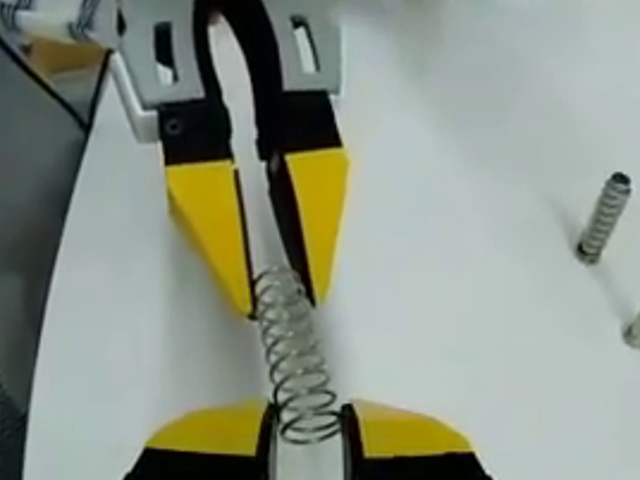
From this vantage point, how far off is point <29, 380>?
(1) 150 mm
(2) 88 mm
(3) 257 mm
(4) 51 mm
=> 3
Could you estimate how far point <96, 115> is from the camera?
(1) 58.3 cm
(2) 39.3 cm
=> 2
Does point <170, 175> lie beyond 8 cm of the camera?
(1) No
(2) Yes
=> 2
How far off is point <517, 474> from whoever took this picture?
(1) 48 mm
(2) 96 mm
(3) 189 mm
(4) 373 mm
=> 3
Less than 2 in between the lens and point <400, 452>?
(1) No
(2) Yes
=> 1
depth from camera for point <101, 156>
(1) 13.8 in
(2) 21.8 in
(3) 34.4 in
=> 1
